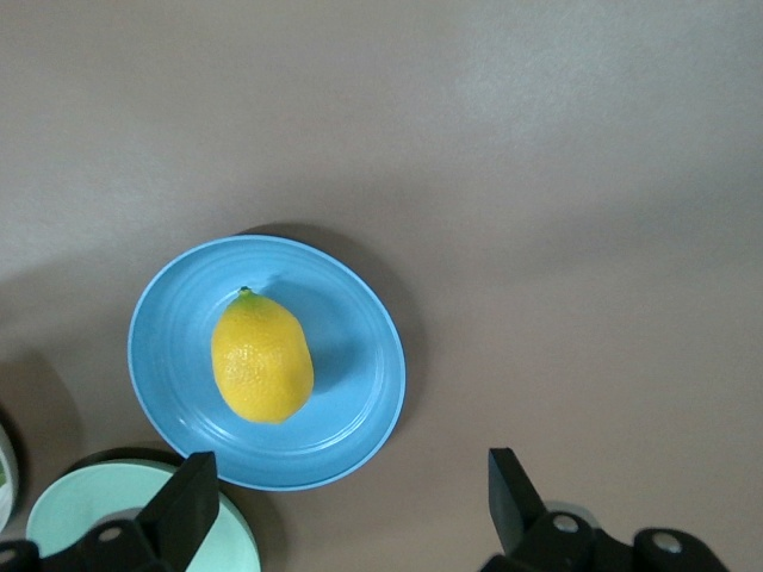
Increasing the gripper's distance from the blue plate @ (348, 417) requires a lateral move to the right.
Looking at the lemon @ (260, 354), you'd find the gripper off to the right in this shot.
